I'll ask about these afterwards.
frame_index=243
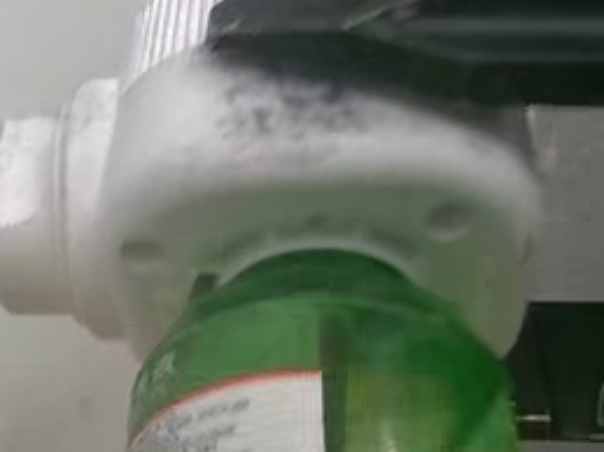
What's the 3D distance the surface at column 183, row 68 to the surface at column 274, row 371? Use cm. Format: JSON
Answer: {"result_cm": 3.5}
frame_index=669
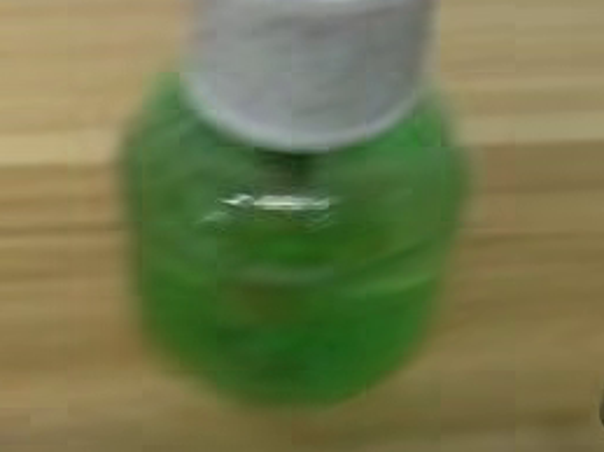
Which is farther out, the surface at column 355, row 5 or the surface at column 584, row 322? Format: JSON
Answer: {"result": "surface at column 584, row 322"}
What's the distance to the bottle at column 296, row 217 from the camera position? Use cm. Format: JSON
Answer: {"result_cm": 10.3}
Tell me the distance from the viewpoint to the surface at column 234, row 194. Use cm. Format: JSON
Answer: {"result_cm": 10.2}
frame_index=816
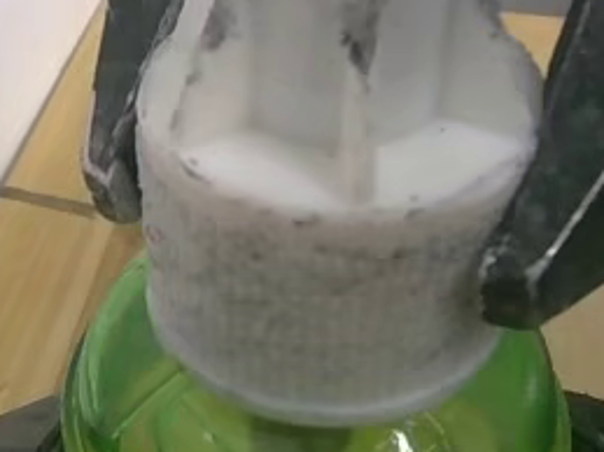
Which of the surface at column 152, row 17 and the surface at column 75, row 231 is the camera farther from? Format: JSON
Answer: {"result": "surface at column 75, row 231"}
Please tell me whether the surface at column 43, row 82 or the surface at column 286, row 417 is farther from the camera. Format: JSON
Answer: {"result": "surface at column 43, row 82"}
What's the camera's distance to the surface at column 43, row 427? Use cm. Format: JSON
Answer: {"result_cm": 7.6}
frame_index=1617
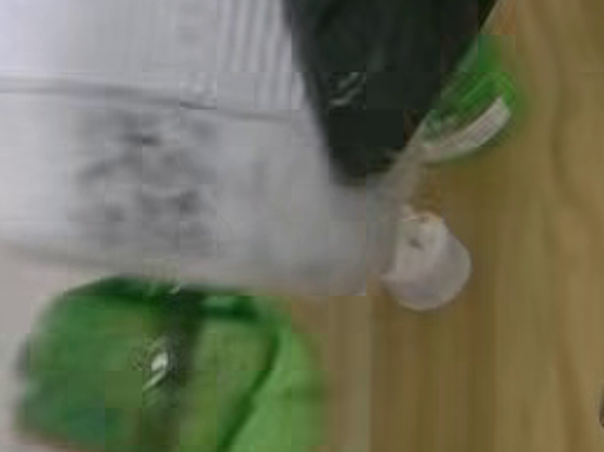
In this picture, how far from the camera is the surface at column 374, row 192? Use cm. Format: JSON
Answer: {"result_cm": 10.3}
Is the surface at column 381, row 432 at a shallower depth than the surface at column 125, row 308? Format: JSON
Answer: {"result": false}
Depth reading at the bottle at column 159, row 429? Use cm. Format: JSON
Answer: {"result_cm": 11.2}
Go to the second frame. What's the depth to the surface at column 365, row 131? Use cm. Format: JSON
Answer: {"result_cm": 10.1}
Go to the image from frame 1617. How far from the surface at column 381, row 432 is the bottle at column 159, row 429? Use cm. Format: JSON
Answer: {"result_cm": 18.0}
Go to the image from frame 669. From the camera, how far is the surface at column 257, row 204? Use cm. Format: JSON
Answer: {"result_cm": 10.2}
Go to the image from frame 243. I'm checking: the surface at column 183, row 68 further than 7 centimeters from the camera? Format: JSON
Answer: {"result": true}
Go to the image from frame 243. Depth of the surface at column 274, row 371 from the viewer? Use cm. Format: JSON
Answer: {"result_cm": 8.7}
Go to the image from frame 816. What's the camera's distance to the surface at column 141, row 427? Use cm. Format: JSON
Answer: {"result_cm": 6.7}
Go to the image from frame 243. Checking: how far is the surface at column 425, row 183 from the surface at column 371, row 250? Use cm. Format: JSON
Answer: {"result_cm": 1.0}
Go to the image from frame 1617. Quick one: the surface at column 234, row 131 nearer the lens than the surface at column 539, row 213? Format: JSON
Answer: {"result": true}
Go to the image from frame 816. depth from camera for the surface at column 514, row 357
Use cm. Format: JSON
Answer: {"result_cm": 7.0}
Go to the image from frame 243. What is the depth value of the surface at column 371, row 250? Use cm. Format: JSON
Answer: {"result_cm": 10.2}
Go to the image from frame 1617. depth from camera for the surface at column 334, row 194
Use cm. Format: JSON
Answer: {"result_cm": 10.1}
